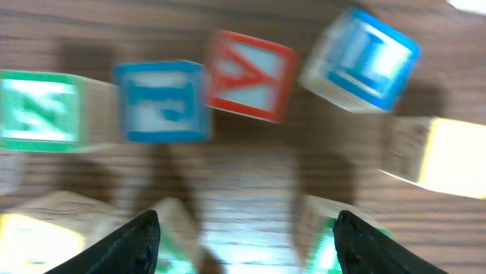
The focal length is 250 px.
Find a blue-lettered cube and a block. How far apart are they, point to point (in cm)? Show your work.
Blue-lettered cube: pixel (164, 114), depth ≈ 9.5 cm
Block: pixel (363, 59), depth ≈ 9.7 cm
Offset in the image plane ≈ 8.1 cm
Depth offset = 9.7 - 9.5 = 0.2 cm
Total distance = √(offset in the image plane² + depth offset²) = √(8.1² + 0.2²) = 8.1 cm
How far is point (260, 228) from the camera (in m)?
0.13
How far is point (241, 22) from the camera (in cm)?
12.3
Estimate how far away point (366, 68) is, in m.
0.10
